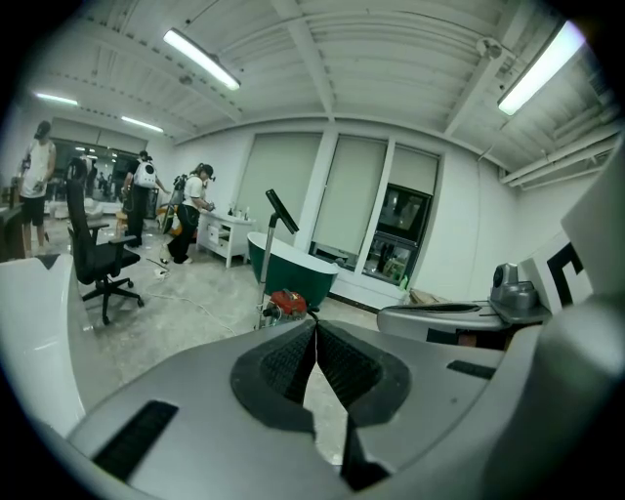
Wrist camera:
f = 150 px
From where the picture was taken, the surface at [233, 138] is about 8 feet away.
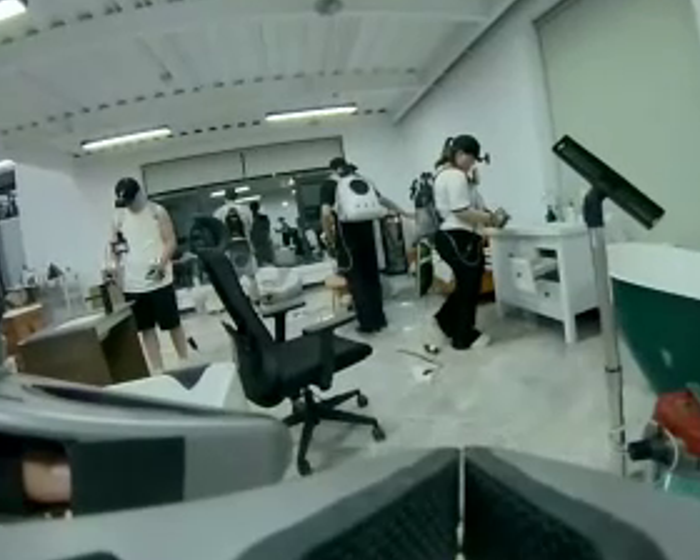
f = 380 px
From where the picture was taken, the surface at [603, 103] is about 7 feet away.
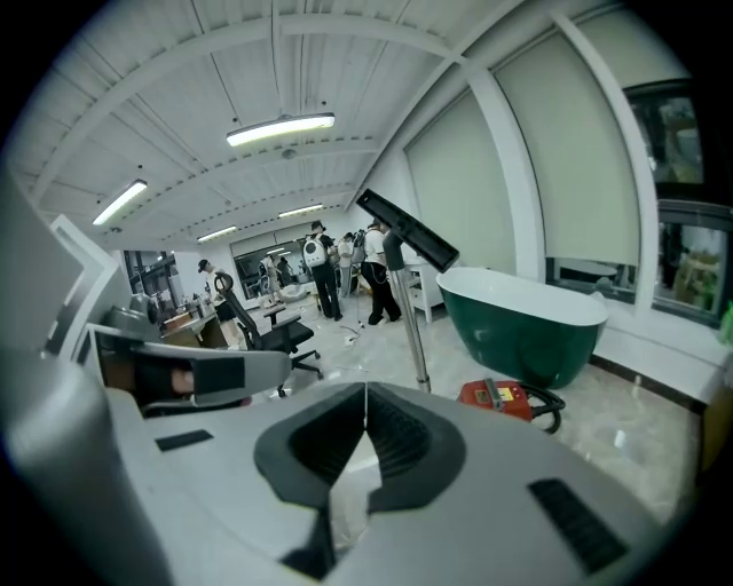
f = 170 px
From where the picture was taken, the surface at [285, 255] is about 15 feet away.
